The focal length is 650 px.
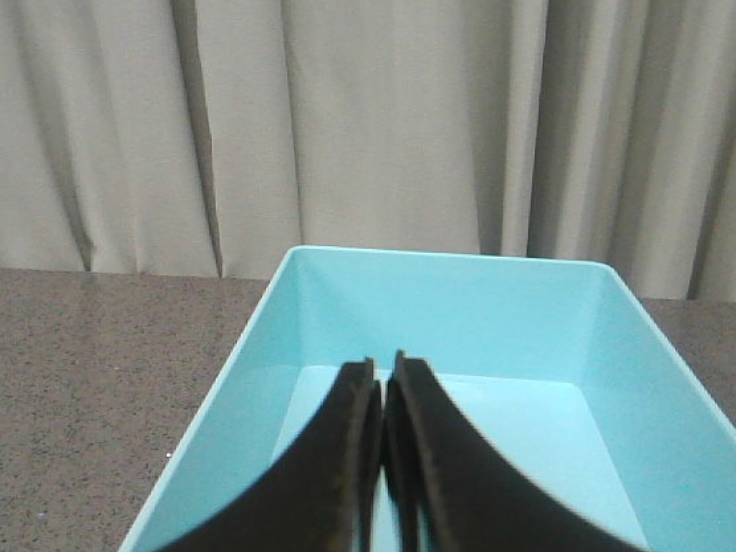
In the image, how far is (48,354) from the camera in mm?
541

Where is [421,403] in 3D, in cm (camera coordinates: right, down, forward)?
(0.8, 2.0, 10.2)

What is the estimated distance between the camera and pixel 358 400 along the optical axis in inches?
4.08

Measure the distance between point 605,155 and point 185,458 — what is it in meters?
0.517

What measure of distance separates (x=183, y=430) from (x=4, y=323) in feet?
0.806

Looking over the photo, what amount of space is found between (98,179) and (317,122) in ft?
0.750

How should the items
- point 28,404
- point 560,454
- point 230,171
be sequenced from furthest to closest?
point 230,171, point 28,404, point 560,454

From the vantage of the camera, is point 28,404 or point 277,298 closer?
point 277,298

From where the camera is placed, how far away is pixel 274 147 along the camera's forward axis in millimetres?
617

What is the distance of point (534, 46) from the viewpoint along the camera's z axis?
571 millimetres

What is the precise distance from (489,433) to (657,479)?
119 millimetres

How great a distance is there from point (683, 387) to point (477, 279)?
17.8cm

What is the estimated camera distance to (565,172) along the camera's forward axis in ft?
2.111

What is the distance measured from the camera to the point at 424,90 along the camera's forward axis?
593mm

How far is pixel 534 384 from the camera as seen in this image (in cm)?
50.7

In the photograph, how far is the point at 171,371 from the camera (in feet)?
1.707

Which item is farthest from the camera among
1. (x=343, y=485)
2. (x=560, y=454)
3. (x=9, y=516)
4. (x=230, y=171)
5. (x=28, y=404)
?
(x=230, y=171)

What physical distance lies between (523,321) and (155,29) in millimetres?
404

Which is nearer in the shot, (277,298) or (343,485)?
(343,485)

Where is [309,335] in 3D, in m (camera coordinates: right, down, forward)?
(-0.046, 0.047, 0.512)

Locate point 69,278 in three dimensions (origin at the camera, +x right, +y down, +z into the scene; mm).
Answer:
(-306, 2, 679)

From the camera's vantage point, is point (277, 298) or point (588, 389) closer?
point (277, 298)

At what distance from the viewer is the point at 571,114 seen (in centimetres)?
61.8
